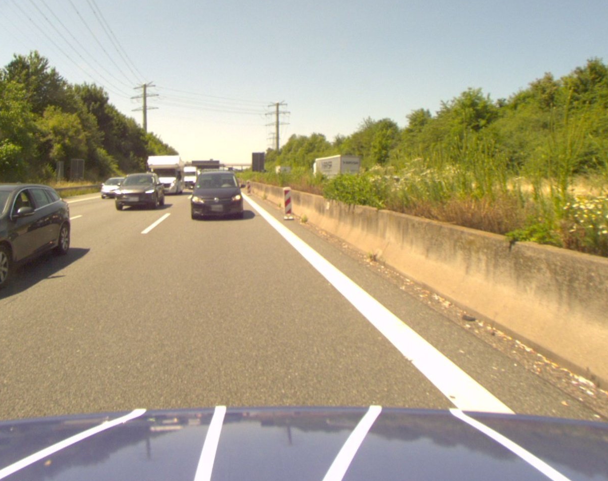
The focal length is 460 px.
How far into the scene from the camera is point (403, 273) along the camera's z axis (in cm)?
698

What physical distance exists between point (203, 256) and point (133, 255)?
4.90ft

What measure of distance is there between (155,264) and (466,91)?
57263 mm

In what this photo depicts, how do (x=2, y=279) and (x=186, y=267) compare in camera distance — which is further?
(x=186, y=267)

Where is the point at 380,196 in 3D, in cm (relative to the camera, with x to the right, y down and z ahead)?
(134, -86, 904)

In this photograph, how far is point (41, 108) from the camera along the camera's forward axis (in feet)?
166

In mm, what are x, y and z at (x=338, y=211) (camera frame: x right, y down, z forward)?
(672, -694, 10924)

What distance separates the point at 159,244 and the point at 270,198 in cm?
1420

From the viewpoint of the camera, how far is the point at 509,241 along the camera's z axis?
5046 millimetres

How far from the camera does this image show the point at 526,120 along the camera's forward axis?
44119 millimetres

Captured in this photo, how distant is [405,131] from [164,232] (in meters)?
69.1

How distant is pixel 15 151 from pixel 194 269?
28301mm

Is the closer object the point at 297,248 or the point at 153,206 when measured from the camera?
the point at 297,248

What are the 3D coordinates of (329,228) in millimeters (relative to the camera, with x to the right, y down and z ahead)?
(497, -331, 11480)

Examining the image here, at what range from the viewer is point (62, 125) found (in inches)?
1760

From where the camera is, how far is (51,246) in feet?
24.7

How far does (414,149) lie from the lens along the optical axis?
212ft

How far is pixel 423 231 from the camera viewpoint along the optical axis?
6.39 m

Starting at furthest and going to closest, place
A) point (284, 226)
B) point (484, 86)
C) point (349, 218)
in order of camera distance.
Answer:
point (484, 86) > point (284, 226) > point (349, 218)

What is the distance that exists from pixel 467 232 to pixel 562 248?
160cm

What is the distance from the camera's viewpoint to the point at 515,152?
137 feet

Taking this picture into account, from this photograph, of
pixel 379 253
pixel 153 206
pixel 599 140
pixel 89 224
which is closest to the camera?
pixel 379 253

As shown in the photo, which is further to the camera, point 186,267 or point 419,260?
point 186,267
